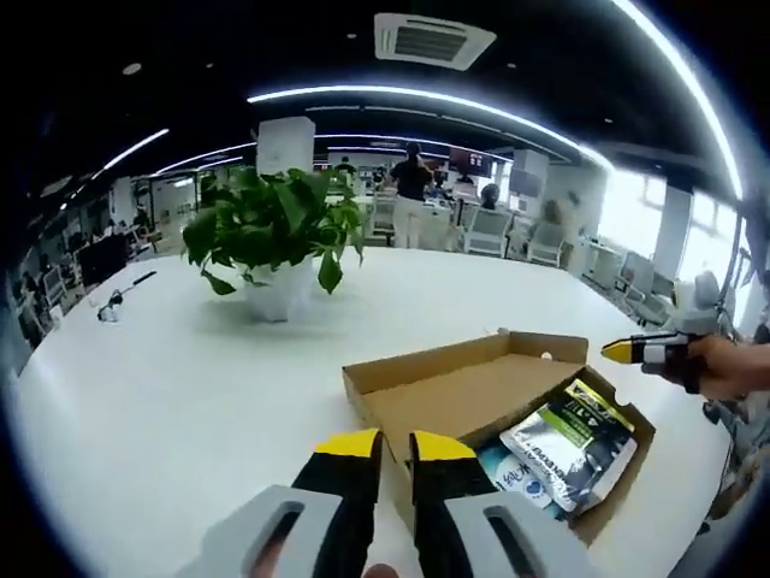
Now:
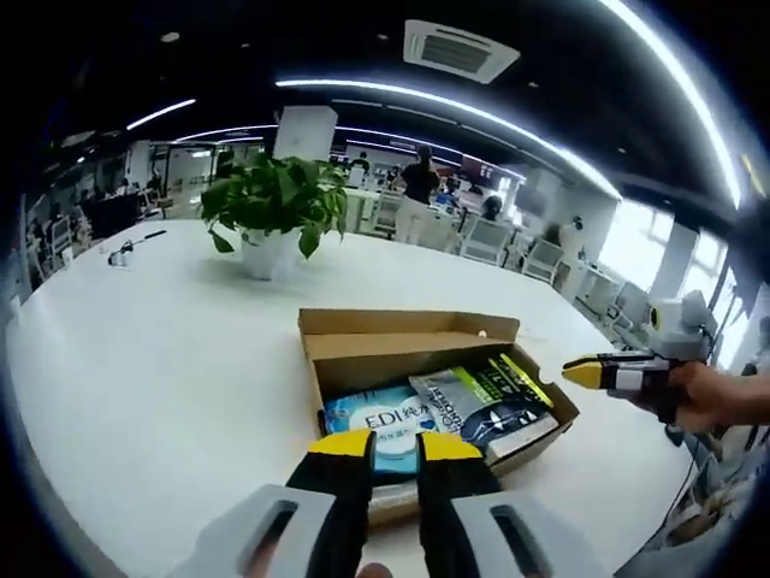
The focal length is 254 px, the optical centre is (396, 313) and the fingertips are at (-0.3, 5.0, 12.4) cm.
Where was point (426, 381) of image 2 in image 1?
[517, 434]
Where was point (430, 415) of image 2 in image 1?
[533, 476]
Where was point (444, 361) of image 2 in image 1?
[527, 405]
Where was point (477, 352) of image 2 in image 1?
[556, 386]
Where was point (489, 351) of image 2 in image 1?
[566, 381]
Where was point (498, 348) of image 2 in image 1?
[573, 375]
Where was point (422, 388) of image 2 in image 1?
[516, 445]
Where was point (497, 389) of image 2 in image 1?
[585, 425]
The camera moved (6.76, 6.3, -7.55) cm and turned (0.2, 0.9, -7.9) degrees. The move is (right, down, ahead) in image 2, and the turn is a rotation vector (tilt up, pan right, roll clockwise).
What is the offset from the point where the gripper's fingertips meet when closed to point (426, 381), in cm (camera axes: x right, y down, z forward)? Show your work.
Match in image 1: (517, 434)
Lens distortion: too large to triangulate
Depth by eye: about 29.8 cm
Right of the camera: about 3.7 cm
Down from the camera: about 8.2 cm
From the fingertips = (right, down, depth) - fingertips = (3.7, 8.2, 29.8) - (-0.3, 5.0, 12.4) = (4.0, 3.2, 17.4) cm
Between the fingers? no
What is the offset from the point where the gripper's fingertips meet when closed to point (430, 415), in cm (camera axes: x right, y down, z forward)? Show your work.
Match in image 1: (533, 476)
Lens distortion: too large to triangulate
Depth by eye: about 25.4 cm
Right of the camera: about 3.6 cm
Down from the camera: about 10.8 cm
From the fingertips = (right, down, depth) - fingertips = (3.6, 10.8, 25.4) - (-0.3, 5.0, 12.4) = (3.9, 5.8, 13.0) cm
Between the fingers? no
